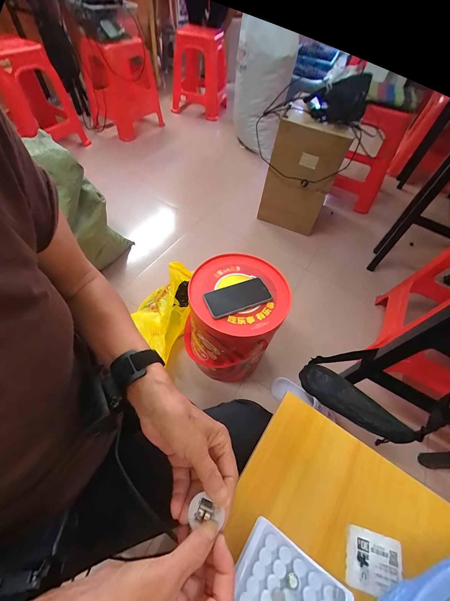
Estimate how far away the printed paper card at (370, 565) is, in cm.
26.2
